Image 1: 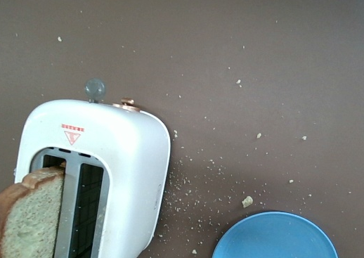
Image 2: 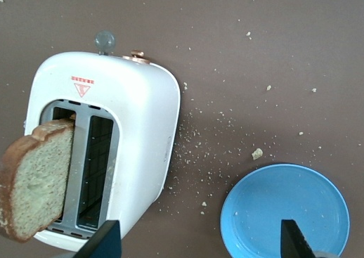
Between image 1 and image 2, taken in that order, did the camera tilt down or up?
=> Down.
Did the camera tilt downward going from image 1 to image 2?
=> Yes.
